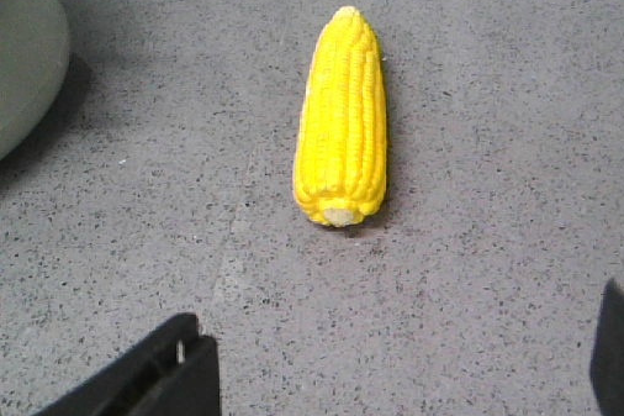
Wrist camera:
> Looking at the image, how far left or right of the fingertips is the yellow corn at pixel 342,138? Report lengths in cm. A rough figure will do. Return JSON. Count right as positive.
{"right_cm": -3}
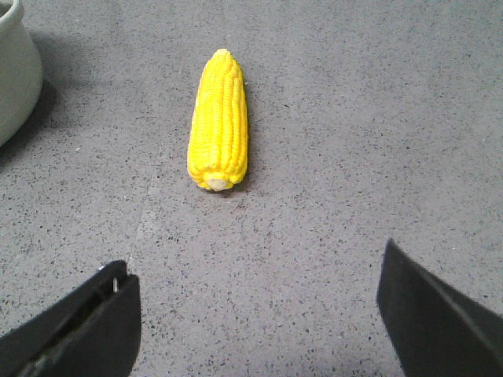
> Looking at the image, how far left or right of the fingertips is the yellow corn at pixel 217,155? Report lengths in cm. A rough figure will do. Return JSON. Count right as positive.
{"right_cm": -3}
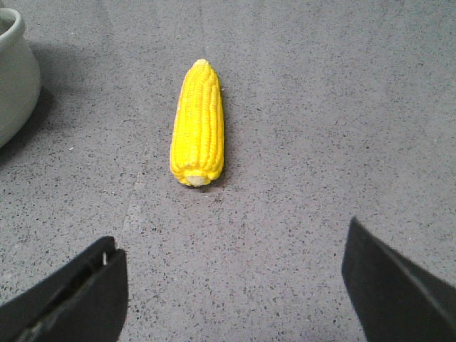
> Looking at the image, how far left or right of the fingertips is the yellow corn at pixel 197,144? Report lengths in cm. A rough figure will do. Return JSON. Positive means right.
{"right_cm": -3}
